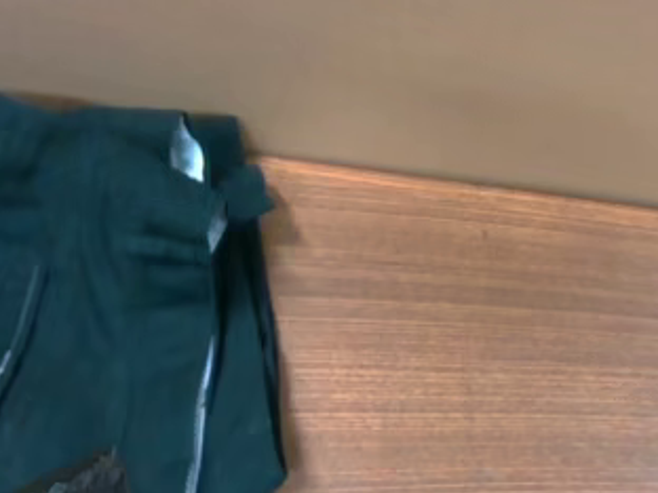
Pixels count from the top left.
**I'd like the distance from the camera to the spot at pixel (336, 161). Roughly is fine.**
about 19in

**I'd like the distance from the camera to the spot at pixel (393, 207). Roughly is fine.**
about 19in

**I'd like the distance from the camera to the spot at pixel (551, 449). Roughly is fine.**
about 15in

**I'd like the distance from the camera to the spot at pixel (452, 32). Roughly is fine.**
about 15in

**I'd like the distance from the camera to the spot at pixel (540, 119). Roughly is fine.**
about 17in

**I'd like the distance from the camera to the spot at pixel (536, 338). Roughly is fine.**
about 17in

